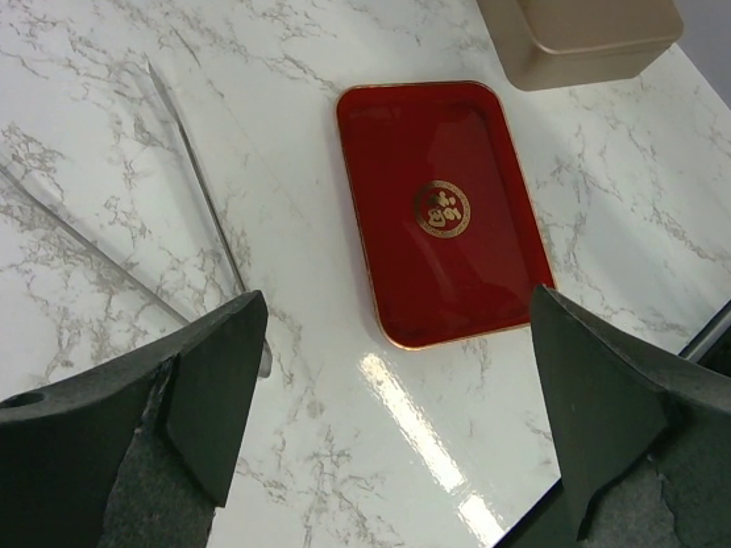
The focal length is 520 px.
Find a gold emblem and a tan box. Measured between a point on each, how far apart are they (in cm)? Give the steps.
Gold emblem: pixel (441, 204), depth ≈ 47.4 cm
Tan box: pixel (592, 19), depth ≈ 50.0 cm
Offset across the image ≈ 23.6 cm
Depth offset = 50.0 - 47.4 = 2.6 cm
Total distance = √(offset across the image² + depth offset²) = √(23.6² + 2.6²) = 23.7 cm
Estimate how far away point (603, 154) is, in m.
0.547
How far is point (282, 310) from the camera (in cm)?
40.9
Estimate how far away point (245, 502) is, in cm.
36.3
